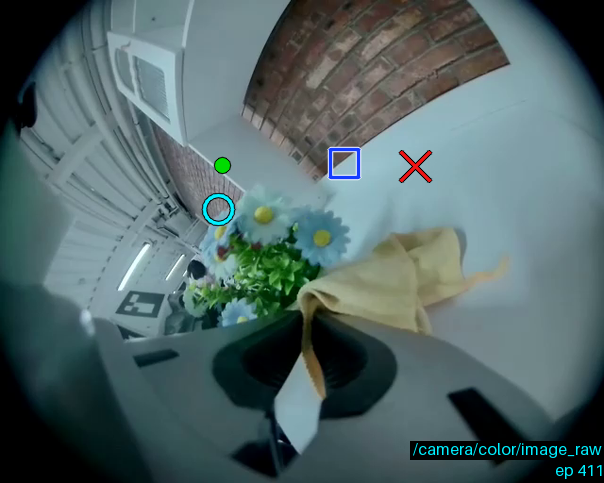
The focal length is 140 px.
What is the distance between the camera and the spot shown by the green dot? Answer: 38.1 cm
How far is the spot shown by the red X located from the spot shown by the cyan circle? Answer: 203.6 cm
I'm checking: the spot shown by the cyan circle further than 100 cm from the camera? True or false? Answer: true
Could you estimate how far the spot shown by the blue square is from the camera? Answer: 43.9 cm
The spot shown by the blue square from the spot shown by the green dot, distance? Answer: 39.9 cm
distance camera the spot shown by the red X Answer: 22.8 cm
